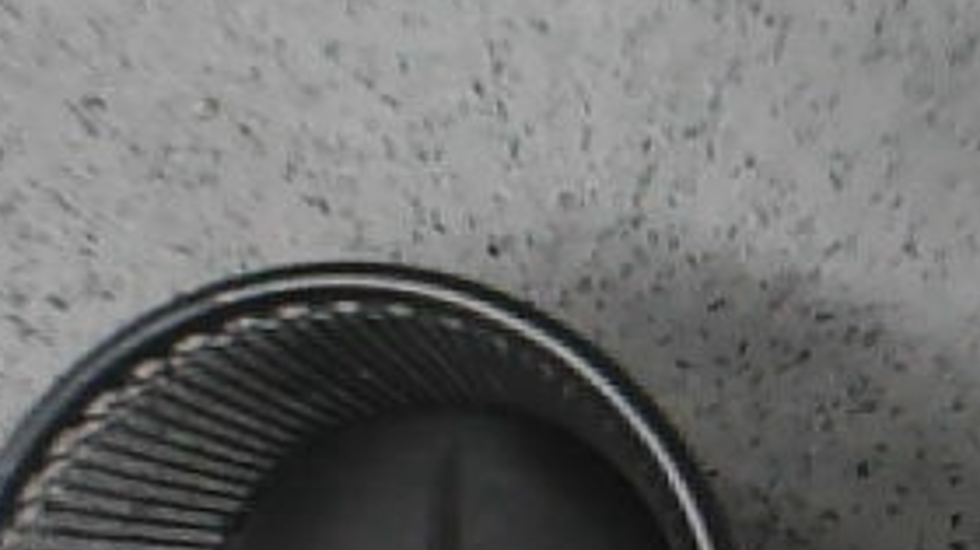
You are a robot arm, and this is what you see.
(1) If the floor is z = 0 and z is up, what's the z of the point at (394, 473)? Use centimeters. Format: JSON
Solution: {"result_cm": 1.9}
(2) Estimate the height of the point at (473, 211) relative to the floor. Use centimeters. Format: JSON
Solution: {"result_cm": 0.0}
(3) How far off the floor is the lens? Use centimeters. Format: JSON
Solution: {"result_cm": 27.8}
